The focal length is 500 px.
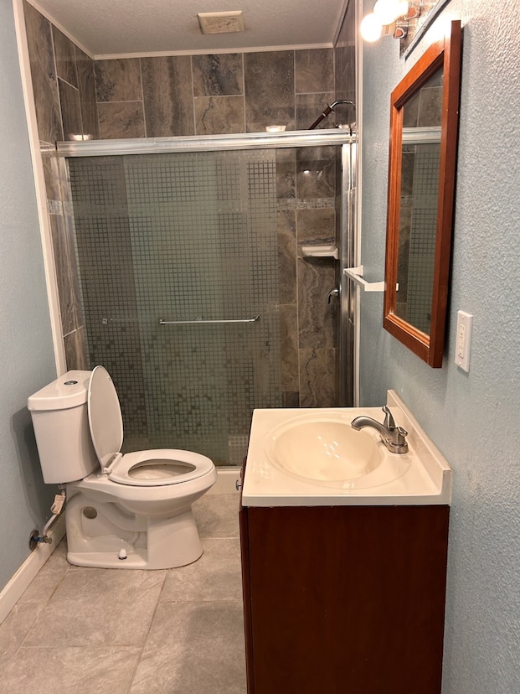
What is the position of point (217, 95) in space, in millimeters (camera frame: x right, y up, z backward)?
(-254, 1494, -3001)

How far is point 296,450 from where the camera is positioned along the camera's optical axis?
1606mm

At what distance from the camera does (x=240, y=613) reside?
1.99m

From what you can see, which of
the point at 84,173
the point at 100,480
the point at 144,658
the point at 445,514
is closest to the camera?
the point at 445,514

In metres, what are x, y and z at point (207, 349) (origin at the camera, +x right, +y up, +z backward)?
(-0.30, -0.02, -2.85)

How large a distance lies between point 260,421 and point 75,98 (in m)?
2.20

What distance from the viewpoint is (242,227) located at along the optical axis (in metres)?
2.72

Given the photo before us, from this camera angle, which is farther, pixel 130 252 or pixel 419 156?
pixel 130 252

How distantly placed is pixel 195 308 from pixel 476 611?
2.09 metres

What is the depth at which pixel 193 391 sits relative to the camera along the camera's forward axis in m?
2.89

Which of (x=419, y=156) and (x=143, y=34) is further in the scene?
(x=143, y=34)

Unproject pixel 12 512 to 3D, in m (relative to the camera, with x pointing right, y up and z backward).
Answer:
(-1.02, -0.68, -2.08)

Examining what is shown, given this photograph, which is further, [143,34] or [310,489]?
[143,34]

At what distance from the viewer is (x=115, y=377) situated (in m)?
2.87

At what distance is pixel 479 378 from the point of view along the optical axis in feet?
3.12

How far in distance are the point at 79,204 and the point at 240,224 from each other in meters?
0.86

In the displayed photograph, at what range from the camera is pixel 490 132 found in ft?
2.90

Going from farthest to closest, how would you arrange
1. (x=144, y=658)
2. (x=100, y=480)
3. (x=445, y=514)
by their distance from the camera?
(x=100, y=480), (x=144, y=658), (x=445, y=514)

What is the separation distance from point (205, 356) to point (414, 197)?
5.68 feet

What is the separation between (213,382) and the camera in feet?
9.46

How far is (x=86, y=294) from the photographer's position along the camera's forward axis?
9.06ft

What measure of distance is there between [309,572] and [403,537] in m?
0.24

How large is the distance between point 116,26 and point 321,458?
2.46m
